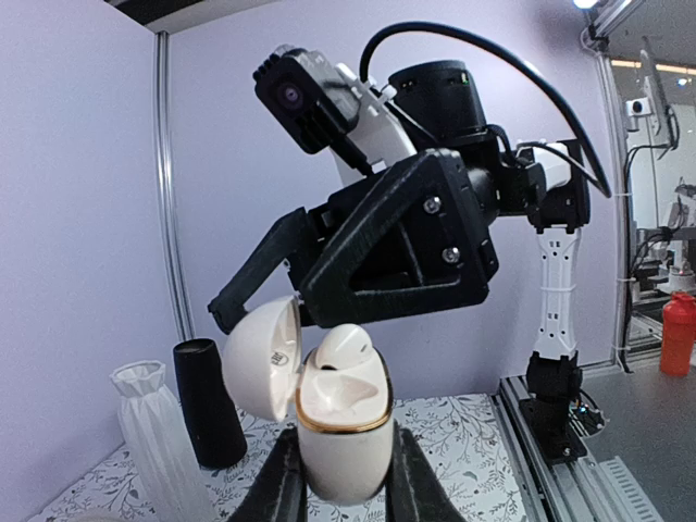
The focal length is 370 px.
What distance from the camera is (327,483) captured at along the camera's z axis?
0.068 meters

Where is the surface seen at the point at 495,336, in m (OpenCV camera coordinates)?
(0.323, 0.172, 0.738)

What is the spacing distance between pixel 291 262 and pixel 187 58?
85.1 cm

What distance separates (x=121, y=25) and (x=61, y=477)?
36.96 inches

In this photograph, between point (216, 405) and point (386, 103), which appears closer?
point (386, 103)

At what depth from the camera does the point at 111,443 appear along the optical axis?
1.834ft

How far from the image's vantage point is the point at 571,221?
0.443 m

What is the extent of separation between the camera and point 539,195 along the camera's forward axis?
0.262m

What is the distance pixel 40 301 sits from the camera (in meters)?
0.464

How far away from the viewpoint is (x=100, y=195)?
62.1 cm

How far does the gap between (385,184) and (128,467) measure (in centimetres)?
67.9

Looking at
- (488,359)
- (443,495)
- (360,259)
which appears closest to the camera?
(443,495)

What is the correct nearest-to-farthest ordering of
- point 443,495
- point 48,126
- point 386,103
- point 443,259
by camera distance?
point 443,495
point 443,259
point 386,103
point 48,126

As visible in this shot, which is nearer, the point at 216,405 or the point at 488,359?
the point at 216,405

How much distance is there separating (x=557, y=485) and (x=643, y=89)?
0.770 m

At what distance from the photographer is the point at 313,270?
116mm

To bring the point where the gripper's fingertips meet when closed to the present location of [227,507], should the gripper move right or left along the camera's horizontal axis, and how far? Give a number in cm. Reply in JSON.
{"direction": "left", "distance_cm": 16.8}

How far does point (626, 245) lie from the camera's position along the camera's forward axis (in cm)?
63.4

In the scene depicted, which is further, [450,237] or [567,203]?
[567,203]

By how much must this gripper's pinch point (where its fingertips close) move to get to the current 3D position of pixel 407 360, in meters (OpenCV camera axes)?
(0.135, 0.173, 0.679)

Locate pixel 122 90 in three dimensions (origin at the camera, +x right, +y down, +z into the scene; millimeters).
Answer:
(-499, -372, 674)

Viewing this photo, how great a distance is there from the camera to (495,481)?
431 mm

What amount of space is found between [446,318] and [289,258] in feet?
2.027

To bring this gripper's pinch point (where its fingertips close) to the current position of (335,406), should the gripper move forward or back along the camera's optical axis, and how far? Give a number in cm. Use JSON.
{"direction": "back", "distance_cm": 1.8}

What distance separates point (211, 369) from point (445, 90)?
1.644 feet

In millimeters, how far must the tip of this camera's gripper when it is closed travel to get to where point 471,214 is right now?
105

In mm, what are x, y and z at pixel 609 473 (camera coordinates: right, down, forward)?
(374, 306, 368)
